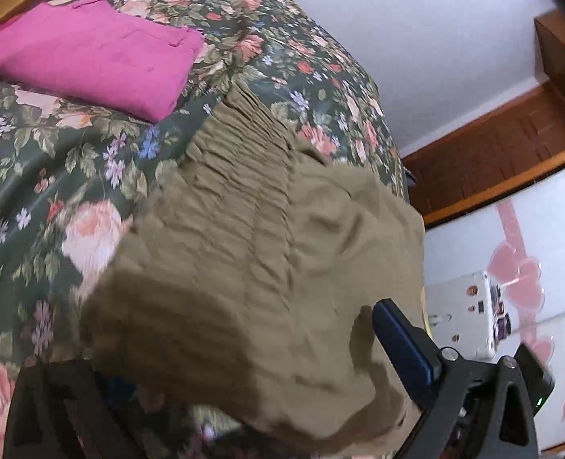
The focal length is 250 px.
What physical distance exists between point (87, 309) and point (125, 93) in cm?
16.1

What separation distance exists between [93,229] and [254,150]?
11.0 cm

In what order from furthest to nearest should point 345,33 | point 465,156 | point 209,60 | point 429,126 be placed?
point 429,126, point 465,156, point 345,33, point 209,60

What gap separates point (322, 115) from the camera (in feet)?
0.961

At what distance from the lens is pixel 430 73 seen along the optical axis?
135.2 centimetres

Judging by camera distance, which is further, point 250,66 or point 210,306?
point 250,66

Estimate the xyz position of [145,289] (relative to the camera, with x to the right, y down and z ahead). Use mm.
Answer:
(-58, 25, 91)

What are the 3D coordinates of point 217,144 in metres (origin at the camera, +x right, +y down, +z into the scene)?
(-0.040, -0.053, 0.144)

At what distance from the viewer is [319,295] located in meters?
0.126

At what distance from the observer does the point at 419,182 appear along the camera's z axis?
202.7 cm

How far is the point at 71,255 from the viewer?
89 millimetres

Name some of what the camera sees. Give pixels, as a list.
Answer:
- floral bed [19, 181]

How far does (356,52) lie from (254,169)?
5.527ft

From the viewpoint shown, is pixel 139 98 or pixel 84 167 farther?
pixel 139 98

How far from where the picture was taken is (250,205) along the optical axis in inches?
5.24

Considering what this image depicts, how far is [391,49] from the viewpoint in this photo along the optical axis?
1.216 m

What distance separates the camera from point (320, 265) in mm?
135

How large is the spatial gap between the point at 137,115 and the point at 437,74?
2.077 m
